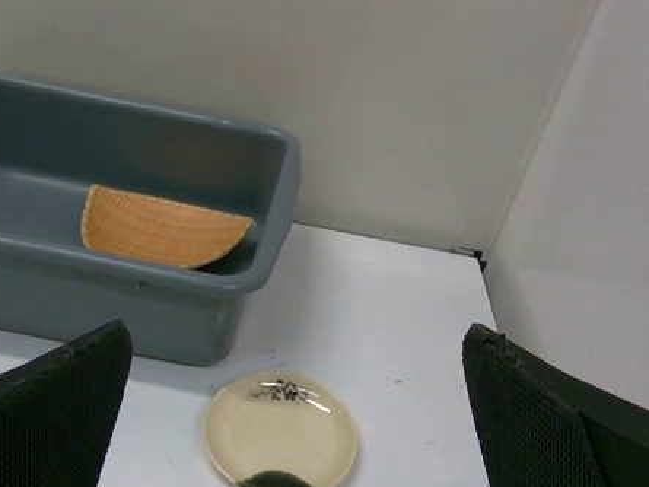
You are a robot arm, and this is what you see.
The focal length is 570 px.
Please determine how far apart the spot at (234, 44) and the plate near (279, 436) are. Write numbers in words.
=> fifty-one centimetres
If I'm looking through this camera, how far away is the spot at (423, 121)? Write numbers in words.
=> eighty-two centimetres
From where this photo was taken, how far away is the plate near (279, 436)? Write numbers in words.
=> fifty-six centimetres
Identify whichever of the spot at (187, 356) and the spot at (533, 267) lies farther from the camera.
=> the spot at (533, 267)
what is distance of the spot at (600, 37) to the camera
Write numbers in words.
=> seventy centimetres
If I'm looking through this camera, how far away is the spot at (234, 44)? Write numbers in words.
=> seventy-seven centimetres
